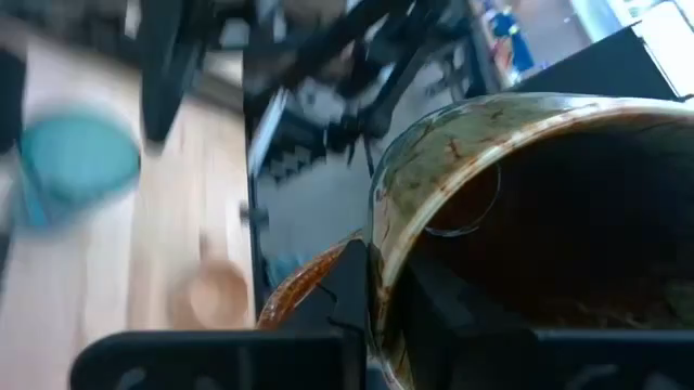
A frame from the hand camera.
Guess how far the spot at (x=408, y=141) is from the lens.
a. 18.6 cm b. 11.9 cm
b. 11.9 cm
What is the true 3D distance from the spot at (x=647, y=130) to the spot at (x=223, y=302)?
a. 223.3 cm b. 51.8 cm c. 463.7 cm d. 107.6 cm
b. 51.8 cm
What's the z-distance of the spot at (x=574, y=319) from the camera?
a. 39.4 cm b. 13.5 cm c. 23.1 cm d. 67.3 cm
b. 13.5 cm
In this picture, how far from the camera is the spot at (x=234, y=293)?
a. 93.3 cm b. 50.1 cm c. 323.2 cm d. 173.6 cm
b. 50.1 cm
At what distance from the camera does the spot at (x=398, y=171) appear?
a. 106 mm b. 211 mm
a. 106 mm
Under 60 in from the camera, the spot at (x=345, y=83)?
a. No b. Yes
a. No
